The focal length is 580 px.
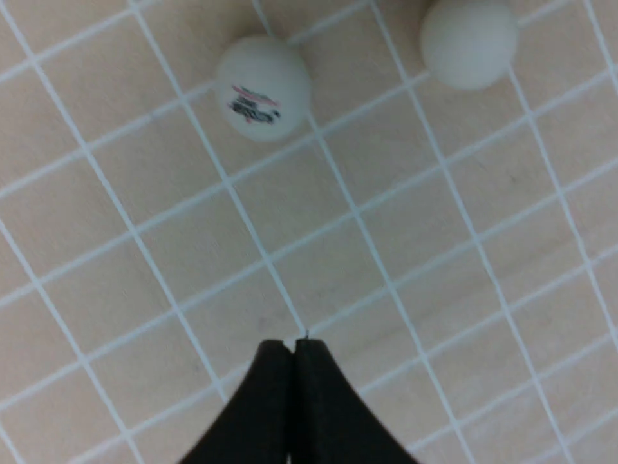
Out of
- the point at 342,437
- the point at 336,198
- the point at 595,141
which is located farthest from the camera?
the point at 595,141

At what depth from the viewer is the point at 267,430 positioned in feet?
0.267

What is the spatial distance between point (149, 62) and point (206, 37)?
27 mm

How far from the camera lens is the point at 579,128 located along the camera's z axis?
291 millimetres

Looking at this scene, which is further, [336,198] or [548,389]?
[548,389]

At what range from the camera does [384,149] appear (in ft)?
0.897

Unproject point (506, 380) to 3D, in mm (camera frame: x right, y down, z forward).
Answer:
(100, 75, 301)

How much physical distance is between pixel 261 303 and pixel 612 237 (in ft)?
0.589

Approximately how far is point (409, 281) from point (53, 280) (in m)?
0.165

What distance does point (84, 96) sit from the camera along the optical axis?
0.803 ft

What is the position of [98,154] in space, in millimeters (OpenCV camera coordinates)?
(-91, -33, 249)

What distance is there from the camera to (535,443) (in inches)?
12.16

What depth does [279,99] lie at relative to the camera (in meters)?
0.222

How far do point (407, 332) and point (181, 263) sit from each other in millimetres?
114

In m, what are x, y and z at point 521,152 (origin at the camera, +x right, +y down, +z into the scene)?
(0.102, -0.038, 0.286)

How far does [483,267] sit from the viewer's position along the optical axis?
0.291m

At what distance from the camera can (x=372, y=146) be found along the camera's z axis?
0.272 meters

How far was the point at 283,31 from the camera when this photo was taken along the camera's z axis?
25.7 cm

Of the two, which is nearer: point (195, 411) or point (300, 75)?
point (300, 75)

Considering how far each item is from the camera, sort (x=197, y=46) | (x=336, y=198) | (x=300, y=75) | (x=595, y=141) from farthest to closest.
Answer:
1. (x=595, y=141)
2. (x=336, y=198)
3. (x=197, y=46)
4. (x=300, y=75)

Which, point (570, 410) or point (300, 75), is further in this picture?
point (570, 410)

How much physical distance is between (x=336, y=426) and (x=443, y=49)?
0.197 m

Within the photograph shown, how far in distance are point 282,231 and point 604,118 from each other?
16.6 centimetres
